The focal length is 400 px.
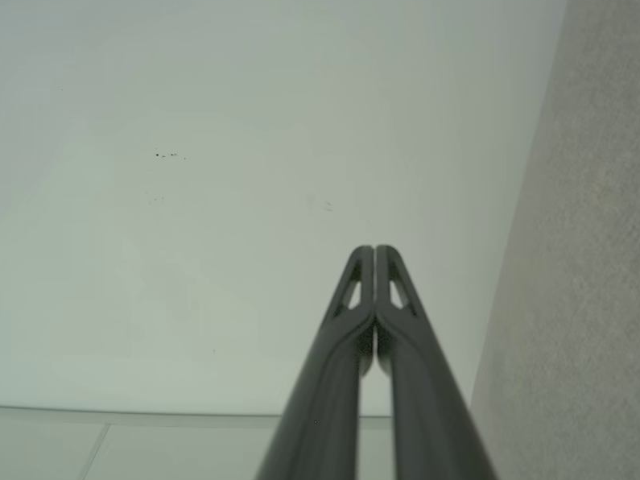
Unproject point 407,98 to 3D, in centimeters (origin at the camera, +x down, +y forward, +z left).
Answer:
(-19.8, 53.5, -12.2)

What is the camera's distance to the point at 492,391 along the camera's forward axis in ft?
1.45

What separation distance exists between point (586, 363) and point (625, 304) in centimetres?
6.0

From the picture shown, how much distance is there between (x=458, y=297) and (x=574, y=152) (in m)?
0.52

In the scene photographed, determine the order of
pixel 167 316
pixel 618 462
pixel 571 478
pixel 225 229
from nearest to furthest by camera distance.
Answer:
pixel 618 462 → pixel 571 478 → pixel 225 229 → pixel 167 316

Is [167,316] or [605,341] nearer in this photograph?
[605,341]

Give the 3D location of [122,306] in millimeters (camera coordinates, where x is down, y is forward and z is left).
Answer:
(134, 843, 396)

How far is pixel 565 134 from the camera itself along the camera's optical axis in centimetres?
26.1

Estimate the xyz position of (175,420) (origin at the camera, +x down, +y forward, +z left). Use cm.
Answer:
(41.2, 94.1, 33.0)

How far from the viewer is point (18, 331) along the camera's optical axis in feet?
2.93

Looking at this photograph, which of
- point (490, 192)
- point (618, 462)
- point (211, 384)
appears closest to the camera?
point (618, 462)

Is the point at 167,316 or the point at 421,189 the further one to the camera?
the point at 167,316

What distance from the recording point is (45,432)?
3.020 ft

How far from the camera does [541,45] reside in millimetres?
465

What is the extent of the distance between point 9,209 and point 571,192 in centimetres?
86.0

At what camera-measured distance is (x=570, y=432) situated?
0.25 meters

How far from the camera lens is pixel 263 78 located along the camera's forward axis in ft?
1.82

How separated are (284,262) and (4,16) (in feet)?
1.73

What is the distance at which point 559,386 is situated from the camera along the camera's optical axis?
0.886ft

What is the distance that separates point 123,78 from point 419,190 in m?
0.46

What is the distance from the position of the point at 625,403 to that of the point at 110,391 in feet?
3.44

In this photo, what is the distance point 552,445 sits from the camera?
279 mm

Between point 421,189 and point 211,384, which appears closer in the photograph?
point 421,189
